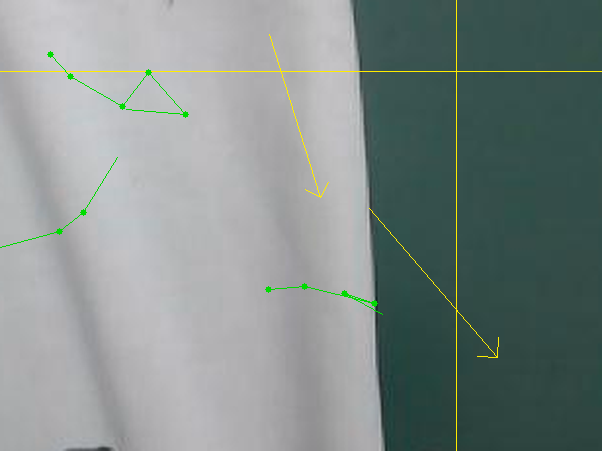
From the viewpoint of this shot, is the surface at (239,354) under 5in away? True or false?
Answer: false
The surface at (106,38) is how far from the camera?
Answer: 11.1in
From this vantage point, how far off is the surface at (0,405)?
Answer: 10.8in
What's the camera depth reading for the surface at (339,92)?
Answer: 11.1in
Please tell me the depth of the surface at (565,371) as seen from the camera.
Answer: 10.9in
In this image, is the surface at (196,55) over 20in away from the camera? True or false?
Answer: false
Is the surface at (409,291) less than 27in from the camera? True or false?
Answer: true
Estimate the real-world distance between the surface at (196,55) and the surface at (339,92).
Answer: 1.7in
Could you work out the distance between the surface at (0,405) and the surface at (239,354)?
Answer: 2.8in
